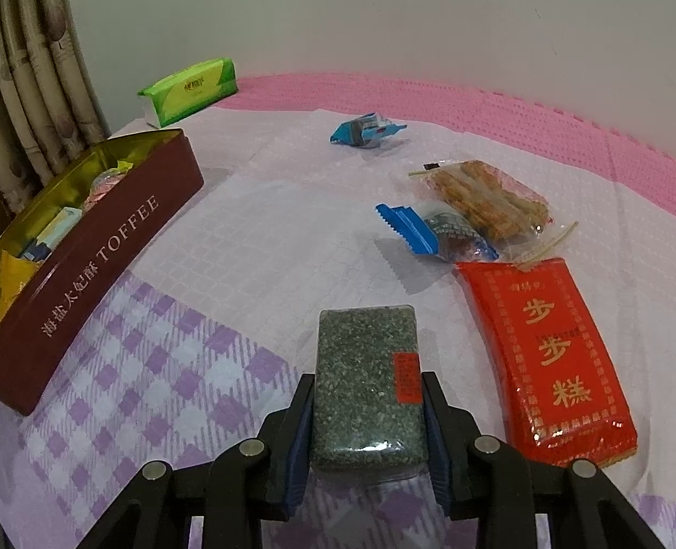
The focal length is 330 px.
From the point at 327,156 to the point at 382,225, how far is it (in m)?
0.097

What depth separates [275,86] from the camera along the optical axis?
423 mm

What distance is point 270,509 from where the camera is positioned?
0.062 meters

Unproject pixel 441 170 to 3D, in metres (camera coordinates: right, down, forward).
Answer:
(0.064, -0.066, 0.196)

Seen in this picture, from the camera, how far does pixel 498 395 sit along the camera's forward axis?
0.113 m

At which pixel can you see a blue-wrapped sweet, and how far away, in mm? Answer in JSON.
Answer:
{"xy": [434, 235], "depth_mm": 143}

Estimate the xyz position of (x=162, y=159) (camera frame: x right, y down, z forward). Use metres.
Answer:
(-0.126, -0.083, 0.205)

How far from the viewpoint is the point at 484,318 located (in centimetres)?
13.1

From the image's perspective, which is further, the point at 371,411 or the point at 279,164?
the point at 279,164

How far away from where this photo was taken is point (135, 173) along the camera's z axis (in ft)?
0.618

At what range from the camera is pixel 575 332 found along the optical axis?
0.112 metres

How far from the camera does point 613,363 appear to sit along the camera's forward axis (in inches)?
4.25

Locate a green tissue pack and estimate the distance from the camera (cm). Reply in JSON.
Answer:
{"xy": [190, 88], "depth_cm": 38.6}

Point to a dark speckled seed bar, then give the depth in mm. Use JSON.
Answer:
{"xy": [363, 391], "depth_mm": 100}

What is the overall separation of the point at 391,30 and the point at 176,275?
15.22 inches

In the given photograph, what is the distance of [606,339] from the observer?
116mm

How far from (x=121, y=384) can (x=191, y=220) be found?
0.122 m

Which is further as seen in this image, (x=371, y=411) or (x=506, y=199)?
(x=506, y=199)

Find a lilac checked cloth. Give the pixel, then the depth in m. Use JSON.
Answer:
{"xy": [163, 397], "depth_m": 0.129}

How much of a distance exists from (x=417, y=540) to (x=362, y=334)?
0.076 metres

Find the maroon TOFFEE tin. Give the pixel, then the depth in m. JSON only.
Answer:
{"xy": [98, 267], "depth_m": 0.174}

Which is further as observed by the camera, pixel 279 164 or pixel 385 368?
pixel 279 164
